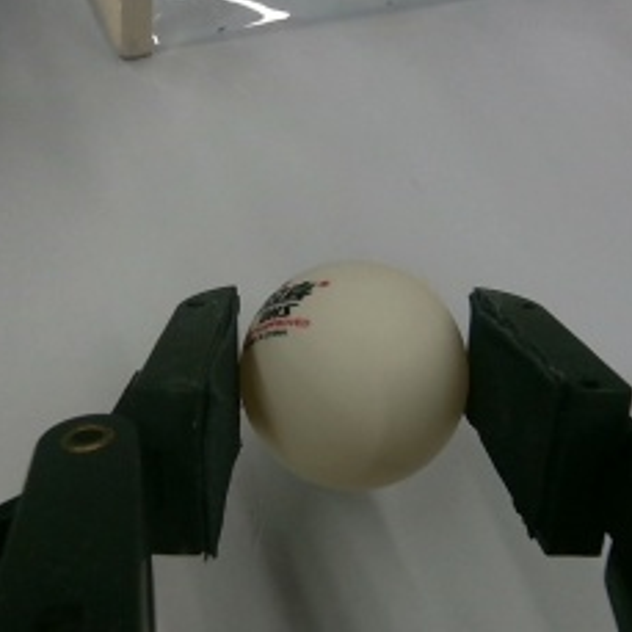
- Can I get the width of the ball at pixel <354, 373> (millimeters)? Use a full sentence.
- The real width of the ball at pixel <354, 373> is roughly 32 millimeters.
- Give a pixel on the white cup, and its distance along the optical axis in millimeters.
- I can't spot any white cup.
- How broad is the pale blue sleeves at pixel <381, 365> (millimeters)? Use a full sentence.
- I don't see the pale blue sleeves anywhere in the frame.
